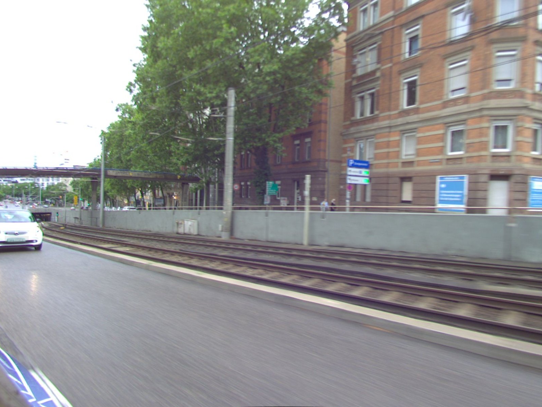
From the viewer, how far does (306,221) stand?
1412 centimetres

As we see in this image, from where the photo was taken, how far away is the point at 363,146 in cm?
2588

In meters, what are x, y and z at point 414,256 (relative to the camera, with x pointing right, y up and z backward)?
(4.46, -1.61, -10.34)

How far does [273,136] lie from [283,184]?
422 inches

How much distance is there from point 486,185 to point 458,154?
260cm

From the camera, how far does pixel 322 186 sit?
30512 mm

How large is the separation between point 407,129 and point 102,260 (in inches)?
780

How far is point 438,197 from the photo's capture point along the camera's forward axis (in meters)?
20.5

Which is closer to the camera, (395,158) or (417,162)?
(417,162)

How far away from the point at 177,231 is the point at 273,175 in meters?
10.8

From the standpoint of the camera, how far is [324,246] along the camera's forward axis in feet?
45.4

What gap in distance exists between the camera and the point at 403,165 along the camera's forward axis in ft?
75.3

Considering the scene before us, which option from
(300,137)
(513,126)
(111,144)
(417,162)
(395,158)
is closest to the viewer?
(513,126)

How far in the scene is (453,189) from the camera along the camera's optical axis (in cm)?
1970

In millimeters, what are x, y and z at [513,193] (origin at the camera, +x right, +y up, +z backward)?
(13120, 502, -17707)

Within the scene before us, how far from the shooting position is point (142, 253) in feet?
46.4

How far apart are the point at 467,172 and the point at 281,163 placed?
19960 mm

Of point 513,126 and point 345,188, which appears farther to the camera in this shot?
point 345,188

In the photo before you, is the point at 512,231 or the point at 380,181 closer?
the point at 512,231

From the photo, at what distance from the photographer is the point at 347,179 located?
27.2 meters

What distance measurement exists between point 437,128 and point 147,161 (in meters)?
45.2

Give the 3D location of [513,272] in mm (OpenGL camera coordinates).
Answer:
(5825, -1603, -7859)

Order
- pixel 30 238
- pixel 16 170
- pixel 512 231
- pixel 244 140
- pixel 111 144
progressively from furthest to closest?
pixel 111 144 > pixel 16 170 > pixel 244 140 > pixel 30 238 > pixel 512 231
